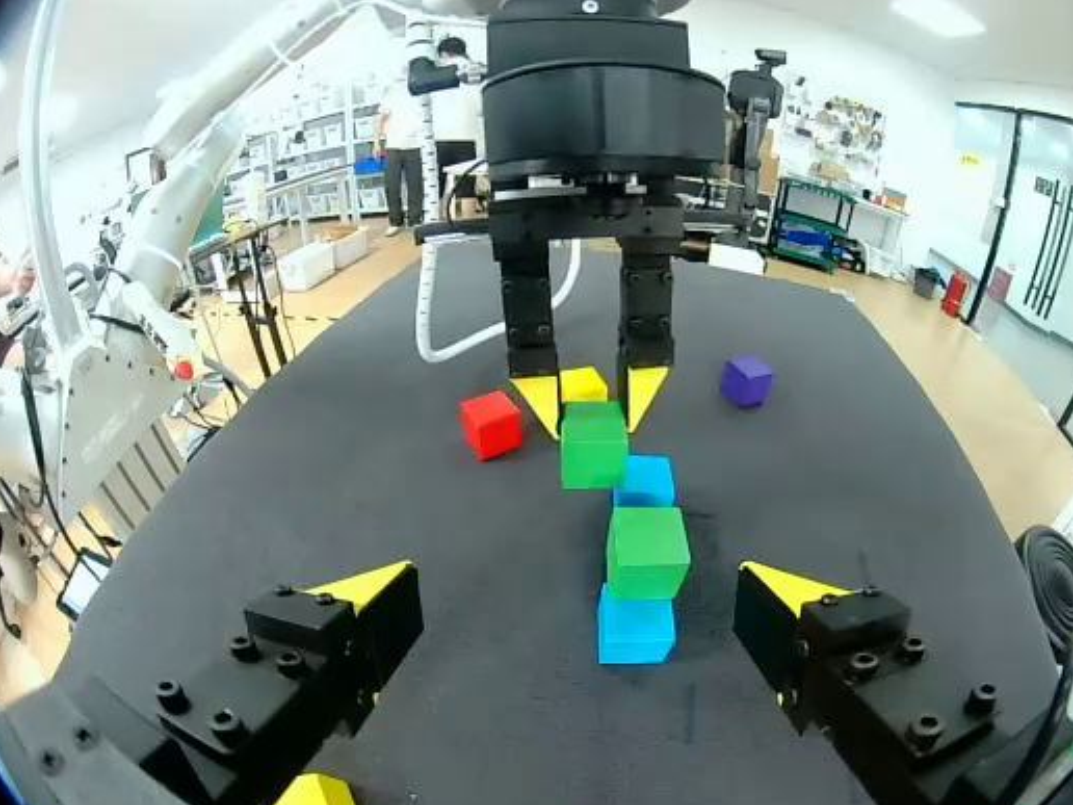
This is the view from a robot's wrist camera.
Query: Someone ordered these by distance from the lens, farthest first: the red cube at column 493, row 429, then the green cube at column 647, row 535. Is that wrong or correct?
Result: Correct.
Query: If you rotated this photo by 180 degrees, would the green cube at column 647, row 535 be the lower of the two, compared with the purple cube at column 749, row 377?
Result: No.
Query: Sharing only one half of the picture, right or left, which half would mostly leave out the purple cube at column 749, row 377?
Result: Left.
